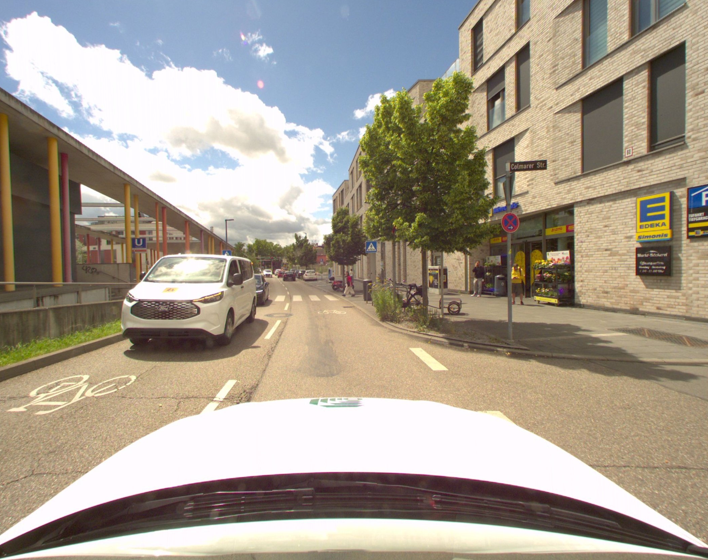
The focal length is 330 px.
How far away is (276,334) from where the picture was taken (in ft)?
26.0

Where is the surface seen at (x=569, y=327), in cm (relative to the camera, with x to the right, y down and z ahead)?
(502, 110, 810)

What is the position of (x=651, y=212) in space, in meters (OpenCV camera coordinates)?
(8.09, -1.84, 9.52)

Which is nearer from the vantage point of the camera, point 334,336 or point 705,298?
point 334,336

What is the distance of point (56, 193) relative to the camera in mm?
11010

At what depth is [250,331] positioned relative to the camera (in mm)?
8176

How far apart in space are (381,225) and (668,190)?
7.54 meters

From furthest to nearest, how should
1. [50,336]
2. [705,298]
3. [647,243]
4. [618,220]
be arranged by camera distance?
[618,220] → [647,243] → [705,298] → [50,336]

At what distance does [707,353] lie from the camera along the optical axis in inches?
236

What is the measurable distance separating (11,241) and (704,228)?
19039 millimetres

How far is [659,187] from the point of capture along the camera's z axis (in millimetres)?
9413

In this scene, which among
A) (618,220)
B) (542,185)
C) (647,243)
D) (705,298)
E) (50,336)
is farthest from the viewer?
(542,185)

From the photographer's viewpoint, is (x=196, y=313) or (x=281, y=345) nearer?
(x=196, y=313)

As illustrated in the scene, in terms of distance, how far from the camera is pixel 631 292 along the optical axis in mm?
10210

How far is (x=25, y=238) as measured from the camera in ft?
35.8

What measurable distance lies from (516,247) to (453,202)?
10924mm

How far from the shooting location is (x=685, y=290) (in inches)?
352

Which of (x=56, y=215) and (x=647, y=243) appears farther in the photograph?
(x=56, y=215)

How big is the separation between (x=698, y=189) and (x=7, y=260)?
1913cm

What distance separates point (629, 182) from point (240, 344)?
1165 cm

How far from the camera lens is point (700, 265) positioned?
28.2ft

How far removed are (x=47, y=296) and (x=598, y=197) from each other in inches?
724

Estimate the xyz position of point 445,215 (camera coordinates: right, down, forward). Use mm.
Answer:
(2217, -1578, 8226)
